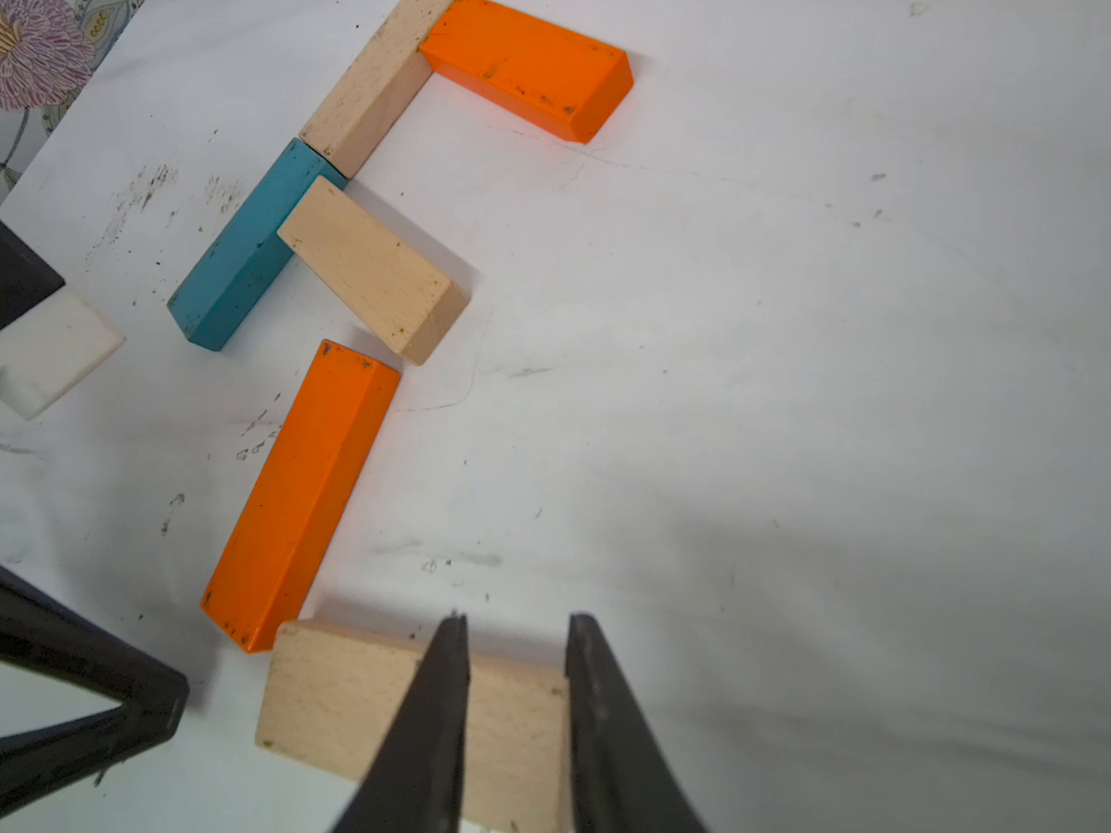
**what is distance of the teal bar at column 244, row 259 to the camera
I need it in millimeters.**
Roughly 219 millimeters from the viewpoint.

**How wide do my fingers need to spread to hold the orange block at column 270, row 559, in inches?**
1.2 inches

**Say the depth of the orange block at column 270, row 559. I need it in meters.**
0.166 meters.

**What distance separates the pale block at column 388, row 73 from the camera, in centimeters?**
22.2 centimeters from the camera.

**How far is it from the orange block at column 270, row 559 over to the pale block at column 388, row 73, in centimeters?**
The distance is about 17.7 centimeters.

